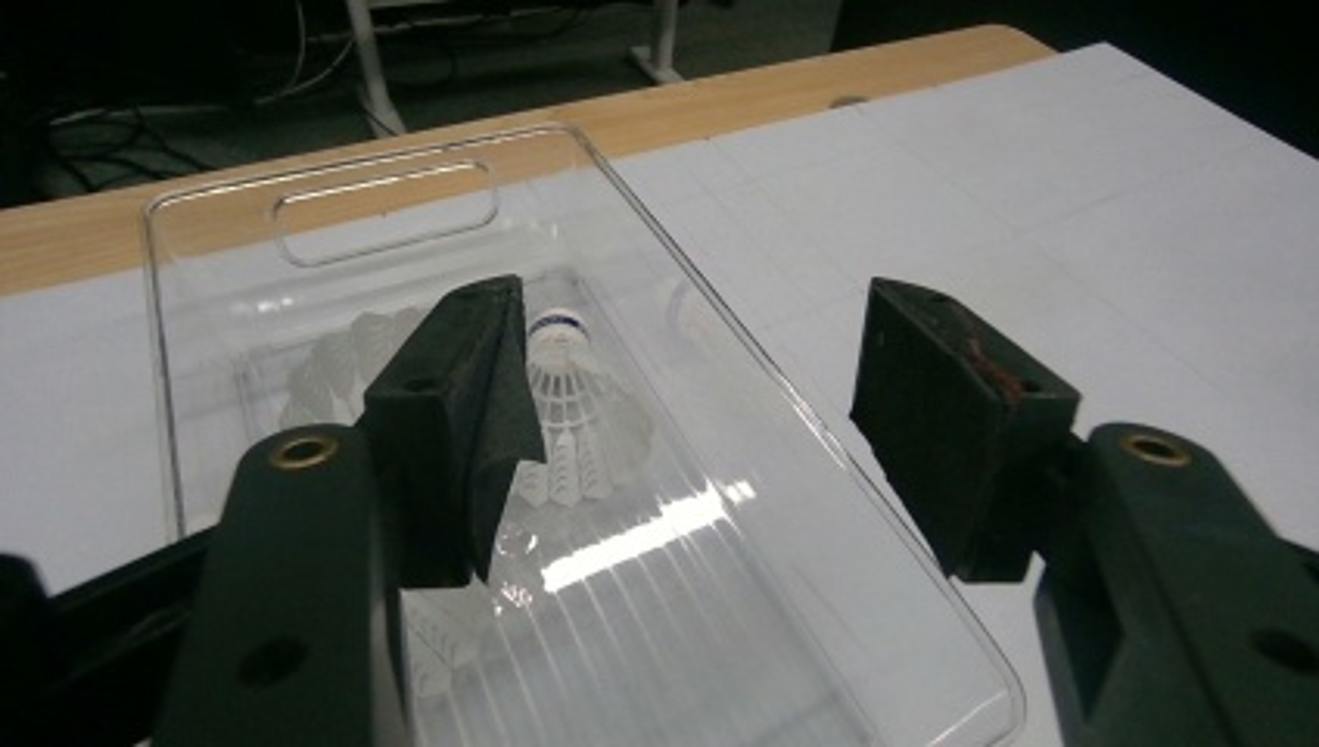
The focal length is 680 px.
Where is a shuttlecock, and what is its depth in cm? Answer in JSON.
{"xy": [589, 409], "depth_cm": 27.1}
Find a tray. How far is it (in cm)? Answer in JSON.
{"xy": [717, 605], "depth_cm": 23.1}
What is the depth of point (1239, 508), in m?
0.065
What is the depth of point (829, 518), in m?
0.196
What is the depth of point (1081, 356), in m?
0.329
